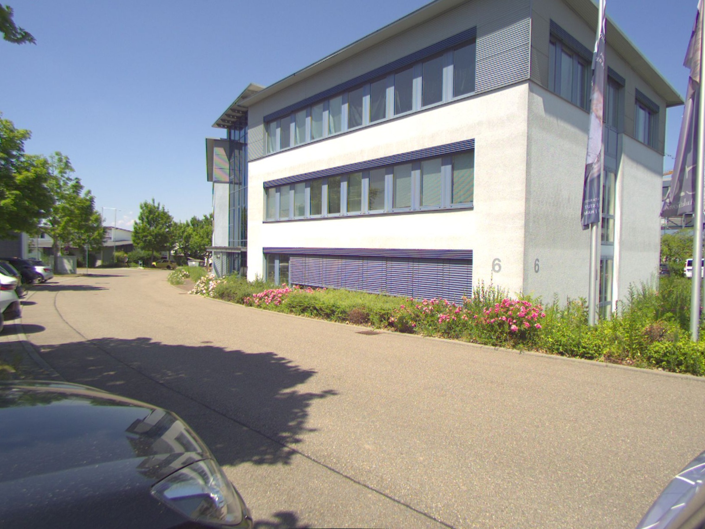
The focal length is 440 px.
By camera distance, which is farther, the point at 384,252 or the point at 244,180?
the point at 244,180

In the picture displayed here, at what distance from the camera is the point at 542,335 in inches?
324

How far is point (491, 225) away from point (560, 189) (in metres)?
2.52

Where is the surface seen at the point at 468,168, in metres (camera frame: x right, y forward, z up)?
(3.57, 13.53, 2.83)

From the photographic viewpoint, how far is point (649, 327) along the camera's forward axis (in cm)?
750

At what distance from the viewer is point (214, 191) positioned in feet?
99.6

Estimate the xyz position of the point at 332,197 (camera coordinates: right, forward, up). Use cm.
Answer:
(-93, 2037, 301)

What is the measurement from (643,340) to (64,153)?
40731mm

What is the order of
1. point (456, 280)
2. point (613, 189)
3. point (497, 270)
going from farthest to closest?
point (613, 189) > point (456, 280) > point (497, 270)

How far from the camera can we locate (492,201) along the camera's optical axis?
12.7m

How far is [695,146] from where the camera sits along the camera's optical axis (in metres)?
7.56

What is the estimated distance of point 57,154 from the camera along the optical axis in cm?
3532

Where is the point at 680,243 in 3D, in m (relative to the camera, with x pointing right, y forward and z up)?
(30.42, 41.59, 1.90)

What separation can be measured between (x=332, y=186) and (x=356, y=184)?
3424mm

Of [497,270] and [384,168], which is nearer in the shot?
[497,270]

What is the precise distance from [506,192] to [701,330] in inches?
240

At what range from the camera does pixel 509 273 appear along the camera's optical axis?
1241 cm

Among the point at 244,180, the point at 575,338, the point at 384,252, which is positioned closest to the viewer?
the point at 575,338

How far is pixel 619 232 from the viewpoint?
17171 mm

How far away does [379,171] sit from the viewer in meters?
16.2

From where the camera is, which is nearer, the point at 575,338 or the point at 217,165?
the point at 575,338

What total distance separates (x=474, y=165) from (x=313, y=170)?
783cm

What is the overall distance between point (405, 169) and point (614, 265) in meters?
8.95
